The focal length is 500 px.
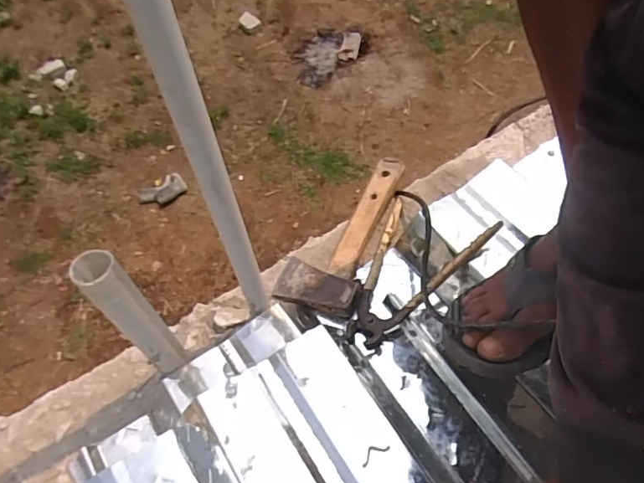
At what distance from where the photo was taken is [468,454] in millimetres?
480

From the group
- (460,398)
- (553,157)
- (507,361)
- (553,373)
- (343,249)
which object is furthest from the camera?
(553,157)

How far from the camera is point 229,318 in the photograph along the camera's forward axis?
1.870 ft

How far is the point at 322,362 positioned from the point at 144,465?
0.191 metres

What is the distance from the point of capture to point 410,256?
624 millimetres

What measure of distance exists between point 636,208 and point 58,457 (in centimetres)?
55.1

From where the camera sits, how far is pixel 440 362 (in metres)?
0.535

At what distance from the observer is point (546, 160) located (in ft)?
2.224

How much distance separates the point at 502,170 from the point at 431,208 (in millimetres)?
119

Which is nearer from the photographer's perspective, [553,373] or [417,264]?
[553,373]

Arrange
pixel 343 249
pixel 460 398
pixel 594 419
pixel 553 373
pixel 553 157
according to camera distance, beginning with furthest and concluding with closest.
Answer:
pixel 553 157
pixel 343 249
pixel 460 398
pixel 553 373
pixel 594 419

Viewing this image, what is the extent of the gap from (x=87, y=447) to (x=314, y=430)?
0.238 meters

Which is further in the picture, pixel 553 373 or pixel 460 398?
pixel 460 398

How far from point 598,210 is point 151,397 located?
0.469 m

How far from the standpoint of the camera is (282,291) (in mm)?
586

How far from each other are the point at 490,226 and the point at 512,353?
0.605 ft

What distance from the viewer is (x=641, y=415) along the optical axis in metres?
0.259

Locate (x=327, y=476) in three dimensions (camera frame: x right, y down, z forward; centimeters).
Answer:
(0.5, 20.7, 43.7)

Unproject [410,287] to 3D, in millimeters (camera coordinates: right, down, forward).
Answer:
(107, 55, 595)

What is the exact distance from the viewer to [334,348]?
49.9 cm

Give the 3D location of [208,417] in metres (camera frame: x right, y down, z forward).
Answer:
(-0.104, 0.161, 0.460)

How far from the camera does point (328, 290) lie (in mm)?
563

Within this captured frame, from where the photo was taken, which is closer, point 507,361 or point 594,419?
point 594,419
